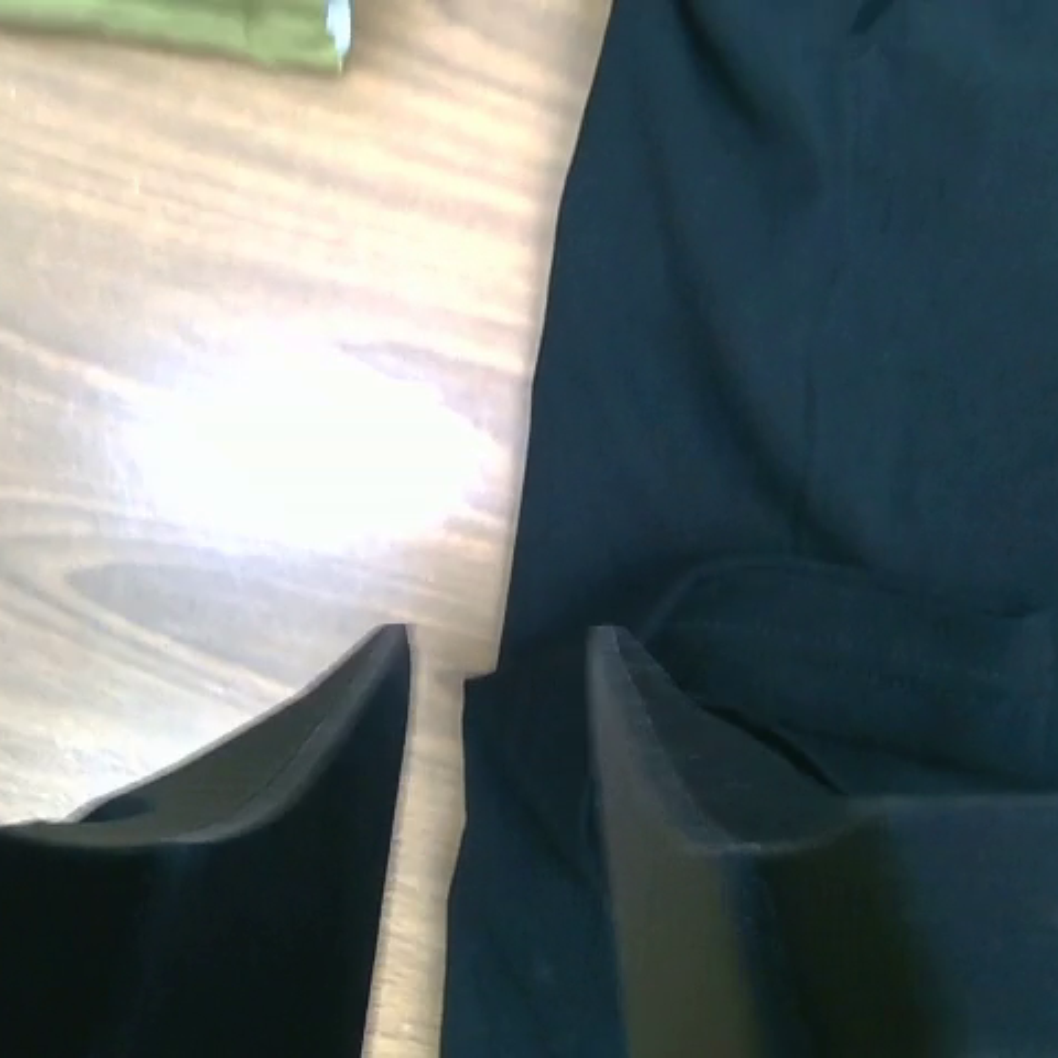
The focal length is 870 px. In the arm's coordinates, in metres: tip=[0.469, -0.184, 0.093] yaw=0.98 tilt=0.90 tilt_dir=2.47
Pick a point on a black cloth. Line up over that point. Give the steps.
Black cloth: pixel (891, 314)
Going straight down, the gripper lands at: (487, 619)
Offset right in the image ≈ 0.103 m
Offset up in the image ≈ 0.076 m
Image right, in the arm's axes = (cos(yaw), sin(yaw)) = (cos(0.98), sin(0.98)) = (0.557, 0.830)
Image up, in the arm's axes = (-sin(yaw), cos(yaw)) = (-0.830, 0.557)
Move = offset right * image right + offset up * image up = 0.103 * (0.557, 0.830) + 0.076 * (-0.830, 0.557) = (-0.006, 0.128) m
New position = tip + move = (0.469, -0.184) + (-0.006, 0.128) = (0.463, -0.056) m
Distance to move = sqrt((-0.006)^2 + 0.128^2) = 0.128 m
Lined up already (within 0.02 m)? 0.128 >= 0.02, so no
